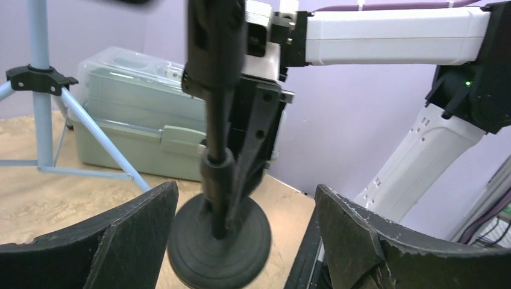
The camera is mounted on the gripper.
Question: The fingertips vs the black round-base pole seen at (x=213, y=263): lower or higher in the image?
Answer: In the image, the fingertips appear higher than the black round-base pole seen at (x=213, y=263).

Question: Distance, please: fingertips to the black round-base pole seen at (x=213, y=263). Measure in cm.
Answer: Distance is 13.6 cm.

